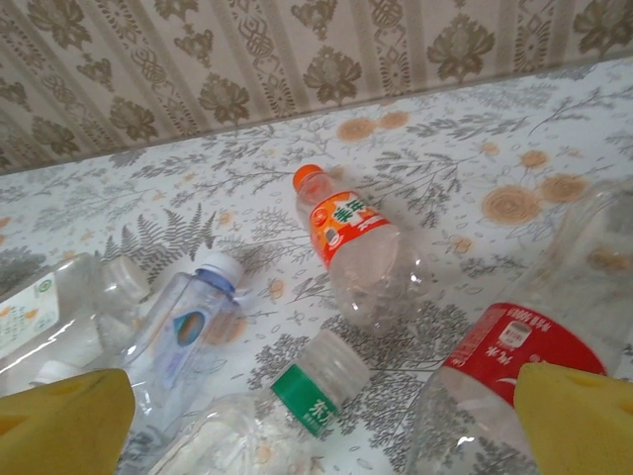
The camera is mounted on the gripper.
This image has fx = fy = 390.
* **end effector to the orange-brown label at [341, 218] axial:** 17 cm
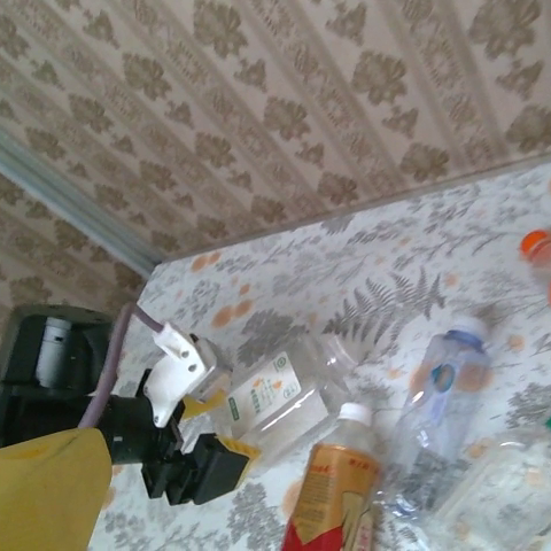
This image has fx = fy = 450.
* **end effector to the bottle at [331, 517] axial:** 17 cm
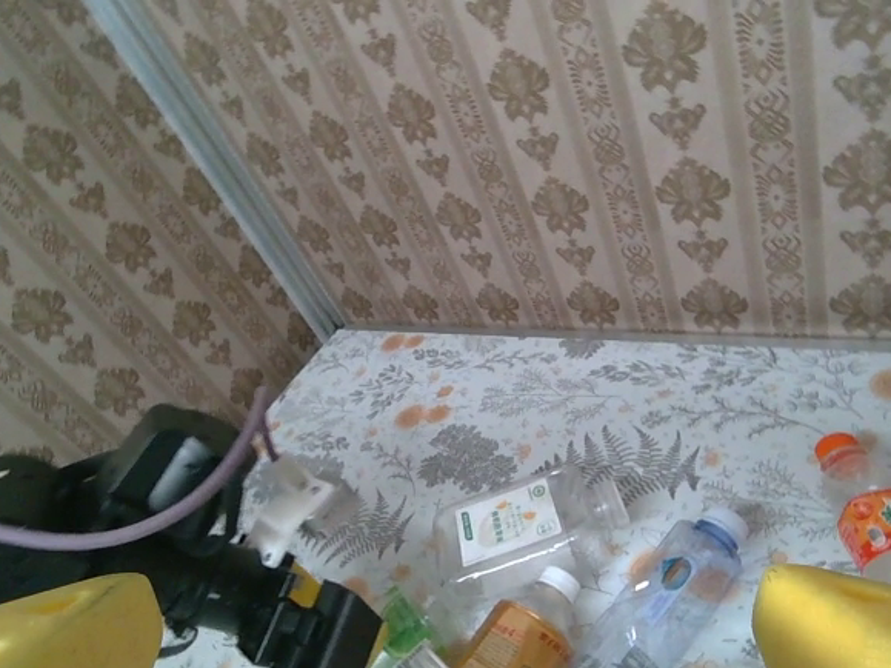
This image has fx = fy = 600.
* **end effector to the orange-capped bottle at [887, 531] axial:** 22 cm
